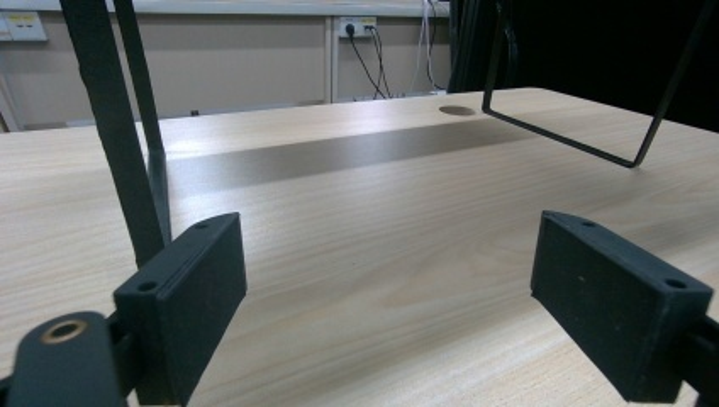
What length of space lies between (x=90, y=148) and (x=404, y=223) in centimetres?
23.7

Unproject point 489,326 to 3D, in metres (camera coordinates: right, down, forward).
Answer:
(0.048, 0.044, 0.135)

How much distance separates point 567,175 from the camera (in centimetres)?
26.0

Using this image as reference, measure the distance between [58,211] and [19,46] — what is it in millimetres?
1276

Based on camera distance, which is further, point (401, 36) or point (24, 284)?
point (401, 36)

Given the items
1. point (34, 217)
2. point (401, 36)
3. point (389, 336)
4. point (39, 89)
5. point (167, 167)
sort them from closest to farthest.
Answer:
point (389, 336)
point (34, 217)
point (167, 167)
point (39, 89)
point (401, 36)

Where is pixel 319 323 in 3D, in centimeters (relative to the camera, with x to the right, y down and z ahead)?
(-1.4, 4.2, 13.3)

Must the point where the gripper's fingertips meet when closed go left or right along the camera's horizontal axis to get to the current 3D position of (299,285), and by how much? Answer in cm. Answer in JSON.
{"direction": "left", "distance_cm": 3.4}

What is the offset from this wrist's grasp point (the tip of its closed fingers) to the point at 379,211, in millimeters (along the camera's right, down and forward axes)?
(1, -4, 91)

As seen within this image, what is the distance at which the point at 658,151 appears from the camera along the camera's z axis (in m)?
0.312

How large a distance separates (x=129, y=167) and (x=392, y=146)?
0.690ft

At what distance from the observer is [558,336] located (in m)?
0.132

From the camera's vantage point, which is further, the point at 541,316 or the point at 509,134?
the point at 509,134

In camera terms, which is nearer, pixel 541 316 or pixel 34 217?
pixel 541 316

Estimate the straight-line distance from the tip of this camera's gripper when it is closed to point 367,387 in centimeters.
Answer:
4.8

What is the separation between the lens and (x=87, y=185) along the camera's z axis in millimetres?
217

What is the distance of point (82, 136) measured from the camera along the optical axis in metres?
0.288

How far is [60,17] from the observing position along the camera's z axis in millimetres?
1064

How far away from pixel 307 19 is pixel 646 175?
131.8 cm

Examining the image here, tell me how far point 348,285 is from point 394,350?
3.5cm

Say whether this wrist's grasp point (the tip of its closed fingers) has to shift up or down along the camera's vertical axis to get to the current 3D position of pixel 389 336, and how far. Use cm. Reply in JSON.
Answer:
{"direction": "down", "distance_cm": 3.9}

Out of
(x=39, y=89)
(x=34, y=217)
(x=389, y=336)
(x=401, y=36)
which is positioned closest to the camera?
(x=389, y=336)

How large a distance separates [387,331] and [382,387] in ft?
0.073

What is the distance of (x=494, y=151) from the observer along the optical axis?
0.966ft

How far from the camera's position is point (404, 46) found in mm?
1582

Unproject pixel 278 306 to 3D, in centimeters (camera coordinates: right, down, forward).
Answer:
(-3.0, 3.8, 13.9)

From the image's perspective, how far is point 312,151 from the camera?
0.909 ft
